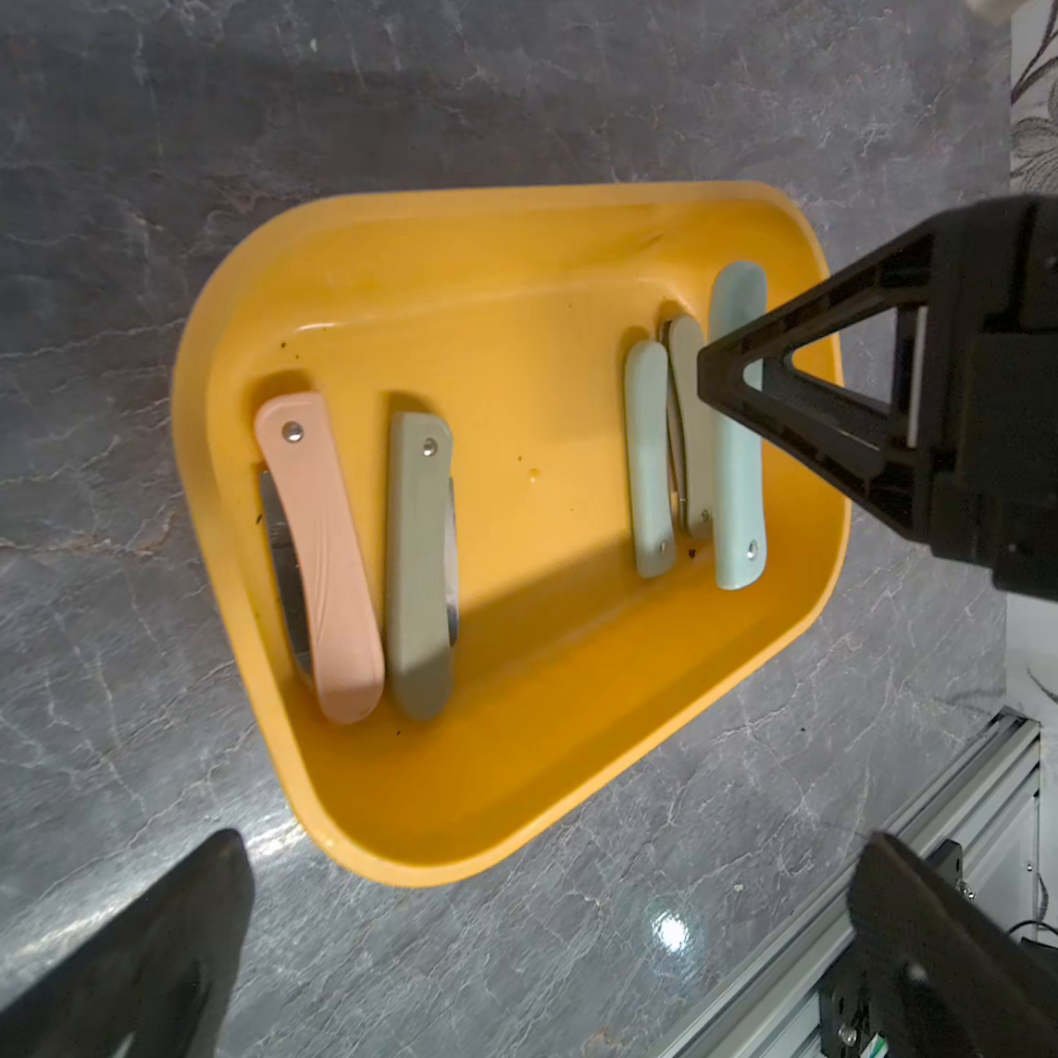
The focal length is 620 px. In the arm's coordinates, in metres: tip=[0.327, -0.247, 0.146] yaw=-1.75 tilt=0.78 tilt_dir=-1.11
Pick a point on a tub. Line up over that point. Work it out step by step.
Tub: pixel (457, 830)
Spot straight below the gripper: (290, 675)
Error right in the image ≈ 0.030 m
Error up in the image ≈ -0.035 m
Image right, in the arm's axes = (cos(yaw), sin(yaw)) = (cos(-1.75), sin(-1.75)) = (-0.178, -0.984)
Image up, in the arm's axes = (-sin(yaw), cos(yaw)) = (0.984, -0.178)
Move = error right × image right + error up × image up = 0.030 × (-0.178, -0.984) + (-0.035) × (0.984, -0.178) = (-0.040, -0.023) m
New position = tip + move = (0.327, -0.247) + (-0.040, -0.023) = (0.287, -0.270) m
Distance to move = √((-0.040)² + (-0.023)²) = 0.046 m
Lined up before the move (within 0.02 m)? 0.046 ≥ 0.02, so no
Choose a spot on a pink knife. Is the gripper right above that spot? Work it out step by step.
Pink knife: pixel (319, 561)
Spot straight below the gripper: (290, 675)
Error right in the image ≈ 0.007 m
Error up in the image ≈ 0.033 m
Image right, in the arm's axes = (cos(yaw), sin(yaw)) = (cos(-1.75), sin(-1.75)) = (-0.178, -0.984)
Image up, in the arm's axes = (-sin(yaw), cos(yaw)) = (0.984, -0.178)
Move = error right × image right + error up × image up = 0.007 × (-0.178, -0.984) + 0.033 × (0.984, -0.178) = (0.031, -0.013) m
New position = tip + move = (0.327, -0.247) + (0.031, -0.013) = (0.358, -0.260) m
Distance to move = √(0.031² + (-0.013)²) = 0.034 m
Lined up (within 0.02 m)? 0.034 ≥ 0.02, so no
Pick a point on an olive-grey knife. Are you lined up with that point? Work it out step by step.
Olive-grey knife: pixel (419, 569)
Spot straight below the gripper: (290, 675)
Error right in the image ≈ 0.041 m
Error up in the image ≈ 0.029 m
Image right, in the arm's axes = (cos(yaw), sin(yaw)) = (cos(-1.75), sin(-1.75)) = (-0.178, -0.984)
Image up, in the arm's axes = (-sin(yaw), cos(yaw)) = (0.984, -0.178)
Move = error right × image right + error up × image up = 0.041 × (-0.178, -0.984) + 0.029 × (0.984, -0.178) = (0.021, -0.046) m
New position = tip + move = (0.327, -0.247) + (0.021, -0.046) = (0.348, -0.293) m
Distance to move = √(0.021² + (-0.046)²) = 0.051 m
Lined up (within 0.02 m)? 0.051 ≥ 0.02, so no
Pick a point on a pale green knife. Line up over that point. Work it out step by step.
Pale green knife: pixel (648, 461)
Spot straight below the gripper: (290, 675)
Error right in the image ≈ 0.151 m
Error up in the image ≈ 0.066 m
Image right, in the arm's axes = (cos(yaw), sin(yaw)) = (cos(-1.75), sin(-1.75)) = (-0.178, -0.984)
Image up, in the arm's axes = (-sin(yaw), cos(yaw)) = (0.984, -0.178)
Move = error right × image right + error up × image up = 0.151 × (-0.178, -0.984) + 0.066 × (0.984, -0.178) = (0.038, -0.160) m
New position = tip + move = (0.327, -0.247) + (0.038, -0.160) = (0.365, -0.407) m
Distance to move = √(0.038² + (-0.160)²) = 0.164 m
Lined up before the move (within 0.02 m)? 0.164 ≥ 0.02, so no
